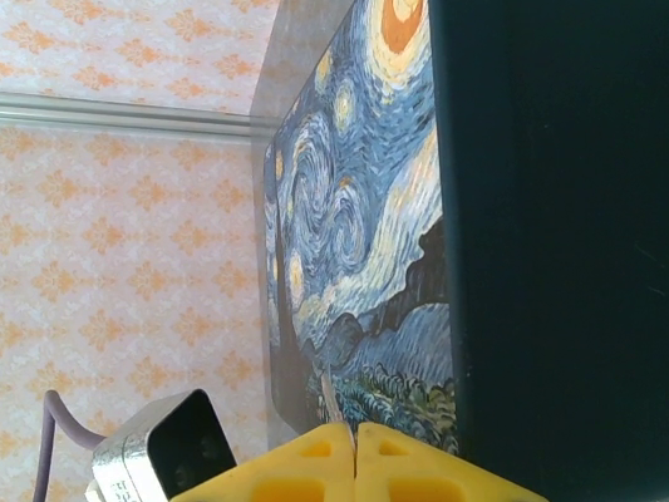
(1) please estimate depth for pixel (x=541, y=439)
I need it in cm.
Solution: 8.3 centimeters
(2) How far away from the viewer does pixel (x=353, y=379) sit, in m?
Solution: 0.130 meters
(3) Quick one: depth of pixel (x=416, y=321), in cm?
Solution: 9.7 centimeters
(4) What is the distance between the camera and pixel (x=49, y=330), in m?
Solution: 0.701 meters
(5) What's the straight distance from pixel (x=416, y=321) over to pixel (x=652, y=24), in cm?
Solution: 8.4 centimeters
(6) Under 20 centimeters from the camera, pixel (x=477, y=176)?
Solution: yes
